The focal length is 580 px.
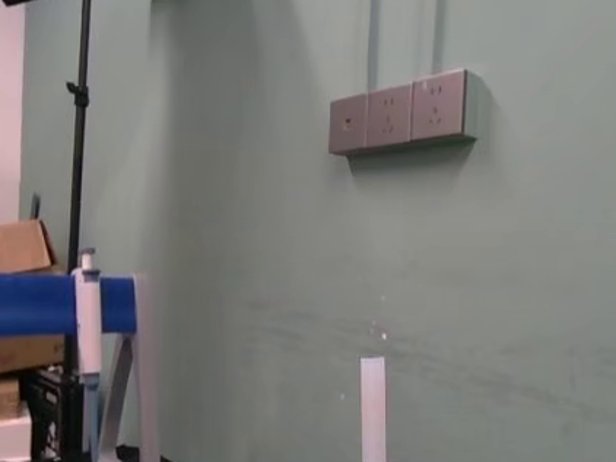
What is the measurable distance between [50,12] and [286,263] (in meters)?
1.746

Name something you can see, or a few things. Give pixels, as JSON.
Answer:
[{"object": "stirring rod", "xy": [372, 420]}]

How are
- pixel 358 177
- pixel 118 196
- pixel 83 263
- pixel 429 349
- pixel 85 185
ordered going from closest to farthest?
pixel 83 263 → pixel 429 349 → pixel 358 177 → pixel 118 196 → pixel 85 185

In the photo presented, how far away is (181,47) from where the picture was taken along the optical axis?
1426 mm

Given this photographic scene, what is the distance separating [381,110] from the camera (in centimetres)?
87.4

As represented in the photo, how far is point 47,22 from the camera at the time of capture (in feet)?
7.532

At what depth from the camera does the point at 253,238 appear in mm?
1160

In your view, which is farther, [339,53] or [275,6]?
[275,6]

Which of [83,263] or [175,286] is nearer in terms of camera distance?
[83,263]

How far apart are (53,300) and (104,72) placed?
130.7cm

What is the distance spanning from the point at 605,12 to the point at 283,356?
2.427ft

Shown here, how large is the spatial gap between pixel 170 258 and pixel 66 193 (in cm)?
85.7

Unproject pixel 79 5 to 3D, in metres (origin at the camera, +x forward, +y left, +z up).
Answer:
(2.044, 0.768, 0.759)

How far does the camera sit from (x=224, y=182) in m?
1.252

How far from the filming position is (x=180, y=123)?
4.643ft

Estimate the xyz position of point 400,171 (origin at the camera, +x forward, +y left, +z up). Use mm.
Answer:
(873, -140, 89)

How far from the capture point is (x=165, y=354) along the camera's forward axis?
4.647 ft

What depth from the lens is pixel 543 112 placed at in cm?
70.1
